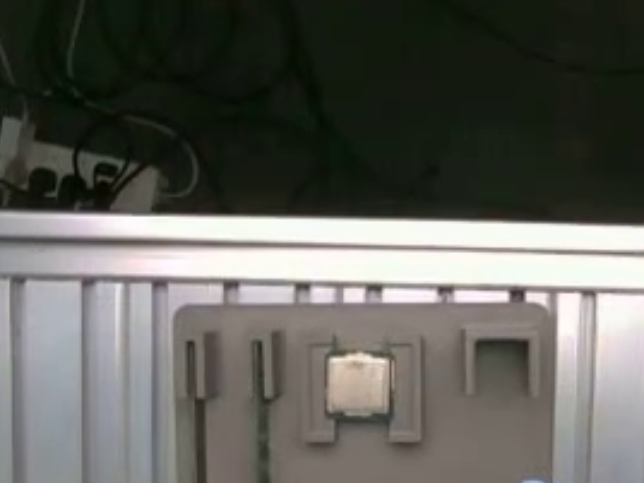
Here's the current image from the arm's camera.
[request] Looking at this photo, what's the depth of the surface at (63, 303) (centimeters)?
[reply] 55.5 centimeters.
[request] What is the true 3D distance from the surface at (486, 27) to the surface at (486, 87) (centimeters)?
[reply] 8.0 centimeters.
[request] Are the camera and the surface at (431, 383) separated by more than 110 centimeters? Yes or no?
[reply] No.
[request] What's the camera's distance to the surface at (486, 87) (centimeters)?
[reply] 132.8 centimeters.
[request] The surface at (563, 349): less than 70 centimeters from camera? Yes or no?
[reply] Yes.
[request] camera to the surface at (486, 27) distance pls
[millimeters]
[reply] 1332 millimeters.
